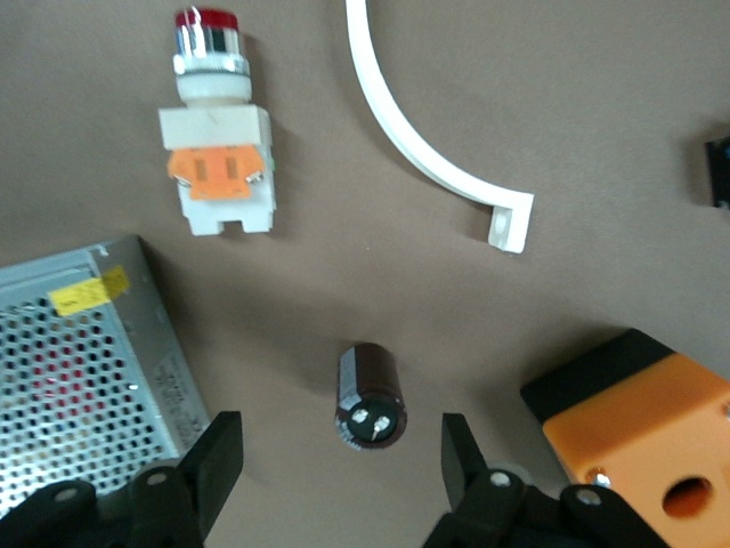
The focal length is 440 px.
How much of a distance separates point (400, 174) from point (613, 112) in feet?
0.325

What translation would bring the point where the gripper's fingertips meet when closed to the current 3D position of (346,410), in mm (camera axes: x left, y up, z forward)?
(-1, 10, 10)

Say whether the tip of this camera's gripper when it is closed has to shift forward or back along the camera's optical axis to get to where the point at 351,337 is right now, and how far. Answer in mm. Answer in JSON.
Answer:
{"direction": "forward", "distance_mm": 55}

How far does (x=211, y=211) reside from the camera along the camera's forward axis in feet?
0.581

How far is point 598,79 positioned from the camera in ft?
0.632

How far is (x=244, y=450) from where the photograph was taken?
234 millimetres

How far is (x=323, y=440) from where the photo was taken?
235 millimetres

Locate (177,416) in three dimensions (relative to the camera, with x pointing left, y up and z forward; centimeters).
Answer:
(8.5, -6.1, 19.6)

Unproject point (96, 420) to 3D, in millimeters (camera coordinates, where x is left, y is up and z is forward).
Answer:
(113, -59, 182)

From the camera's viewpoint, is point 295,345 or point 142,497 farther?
point 295,345

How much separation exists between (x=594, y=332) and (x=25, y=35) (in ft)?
0.946

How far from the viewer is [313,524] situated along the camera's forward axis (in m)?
0.250

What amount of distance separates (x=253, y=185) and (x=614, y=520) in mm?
155

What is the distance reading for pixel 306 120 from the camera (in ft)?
0.627

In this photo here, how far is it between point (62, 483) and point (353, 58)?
0.575 ft

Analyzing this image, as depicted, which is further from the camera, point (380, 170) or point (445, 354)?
point (445, 354)

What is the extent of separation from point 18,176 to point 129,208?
48mm

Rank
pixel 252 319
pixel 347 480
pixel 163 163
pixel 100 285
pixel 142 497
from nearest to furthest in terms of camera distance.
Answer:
pixel 142 497, pixel 100 285, pixel 163 163, pixel 252 319, pixel 347 480

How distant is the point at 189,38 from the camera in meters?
0.157

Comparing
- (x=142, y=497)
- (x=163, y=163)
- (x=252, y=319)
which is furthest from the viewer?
(x=252, y=319)

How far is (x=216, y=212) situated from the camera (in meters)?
0.177

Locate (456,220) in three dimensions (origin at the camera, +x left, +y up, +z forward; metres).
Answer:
(-0.041, 0.027, 0.207)

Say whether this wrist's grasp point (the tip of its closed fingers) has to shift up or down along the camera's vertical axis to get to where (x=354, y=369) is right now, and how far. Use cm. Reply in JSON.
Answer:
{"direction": "up", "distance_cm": 2.2}

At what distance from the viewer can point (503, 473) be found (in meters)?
0.112

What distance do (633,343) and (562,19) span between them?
0.505ft

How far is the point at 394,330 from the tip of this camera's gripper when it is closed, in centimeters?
7.1
